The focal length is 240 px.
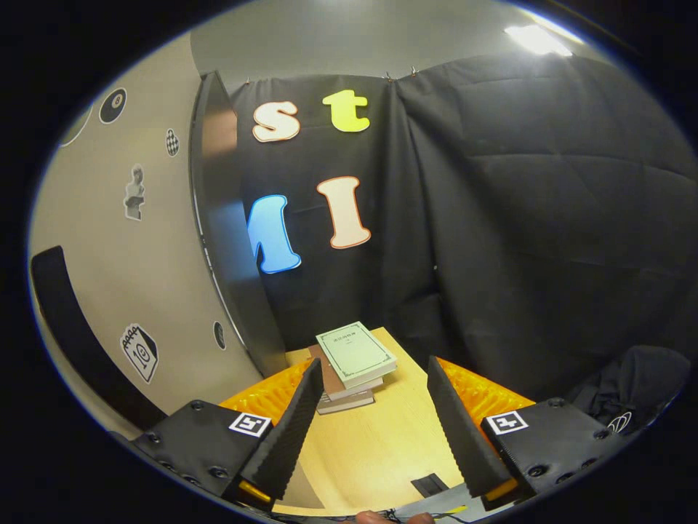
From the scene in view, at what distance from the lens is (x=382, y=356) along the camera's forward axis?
0.384 meters

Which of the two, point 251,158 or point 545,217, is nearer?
point 545,217

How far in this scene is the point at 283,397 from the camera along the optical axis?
0.090 metres

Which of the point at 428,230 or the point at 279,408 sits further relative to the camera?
the point at 428,230

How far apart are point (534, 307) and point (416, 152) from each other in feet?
1.828

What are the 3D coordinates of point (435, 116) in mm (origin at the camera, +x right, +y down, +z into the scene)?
(216, -448, 477)

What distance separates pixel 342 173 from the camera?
591 mm

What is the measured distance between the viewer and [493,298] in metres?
0.481

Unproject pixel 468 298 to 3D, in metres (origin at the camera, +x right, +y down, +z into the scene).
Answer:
(0.310, 0.109, 0.542)

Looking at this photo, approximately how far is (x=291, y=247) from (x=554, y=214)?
2.015ft

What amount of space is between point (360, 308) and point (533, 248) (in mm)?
500

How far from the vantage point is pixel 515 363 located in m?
0.439

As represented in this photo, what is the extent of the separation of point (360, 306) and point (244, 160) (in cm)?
57.0

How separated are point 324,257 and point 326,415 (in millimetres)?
434

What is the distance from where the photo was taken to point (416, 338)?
0.702 m

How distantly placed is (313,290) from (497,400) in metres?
0.577

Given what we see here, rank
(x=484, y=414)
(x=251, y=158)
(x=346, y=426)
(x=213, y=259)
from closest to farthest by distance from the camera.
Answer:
1. (x=484, y=414)
2. (x=213, y=259)
3. (x=346, y=426)
4. (x=251, y=158)

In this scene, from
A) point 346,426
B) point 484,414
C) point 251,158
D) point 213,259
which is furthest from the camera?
point 251,158

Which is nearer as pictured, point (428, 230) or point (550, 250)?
point (550, 250)

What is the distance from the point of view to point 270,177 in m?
0.535

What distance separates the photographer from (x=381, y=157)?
1.999 feet

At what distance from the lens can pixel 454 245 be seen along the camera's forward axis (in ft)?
1.796

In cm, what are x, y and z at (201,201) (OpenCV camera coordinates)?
(-16.3, -7.5, 21.0)
